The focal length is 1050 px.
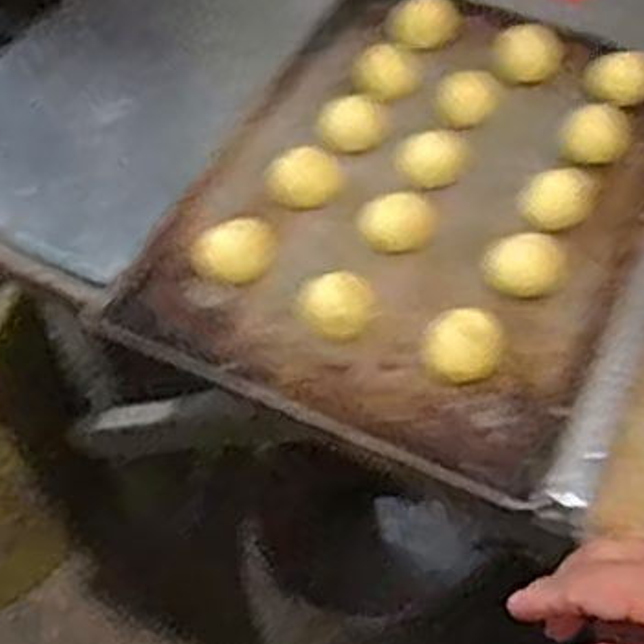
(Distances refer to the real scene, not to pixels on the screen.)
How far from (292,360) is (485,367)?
0.419 ft

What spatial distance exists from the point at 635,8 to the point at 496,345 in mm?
615

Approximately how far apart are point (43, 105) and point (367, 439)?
0.415 m

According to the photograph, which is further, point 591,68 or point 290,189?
point 591,68

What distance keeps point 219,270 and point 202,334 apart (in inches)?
2.00

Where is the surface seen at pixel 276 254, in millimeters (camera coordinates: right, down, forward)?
(-32, -48, 746)

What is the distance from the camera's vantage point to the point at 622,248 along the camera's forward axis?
77.8 cm

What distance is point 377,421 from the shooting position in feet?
2.243

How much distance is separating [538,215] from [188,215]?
0.260 metres

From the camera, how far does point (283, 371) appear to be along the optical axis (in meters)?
0.702

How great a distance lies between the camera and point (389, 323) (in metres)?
0.723

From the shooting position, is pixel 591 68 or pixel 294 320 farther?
pixel 591 68

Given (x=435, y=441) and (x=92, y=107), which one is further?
(x=92, y=107)

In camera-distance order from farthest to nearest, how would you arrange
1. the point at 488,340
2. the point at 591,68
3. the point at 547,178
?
1. the point at 591,68
2. the point at 547,178
3. the point at 488,340

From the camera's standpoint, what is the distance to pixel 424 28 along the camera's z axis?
2.892 ft

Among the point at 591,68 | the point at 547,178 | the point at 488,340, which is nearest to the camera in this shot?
the point at 488,340

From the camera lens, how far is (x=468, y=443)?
67.6 cm

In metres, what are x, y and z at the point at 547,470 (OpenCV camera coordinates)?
(0.143, 0.094, 0.666)

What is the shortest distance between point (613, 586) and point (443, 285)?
0.312m

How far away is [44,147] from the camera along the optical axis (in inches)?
33.29

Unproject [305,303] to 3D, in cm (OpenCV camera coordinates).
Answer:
(-1.1, -1.3, 72.0)

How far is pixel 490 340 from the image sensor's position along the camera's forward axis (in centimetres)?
67.7

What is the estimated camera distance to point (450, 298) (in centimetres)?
74.0
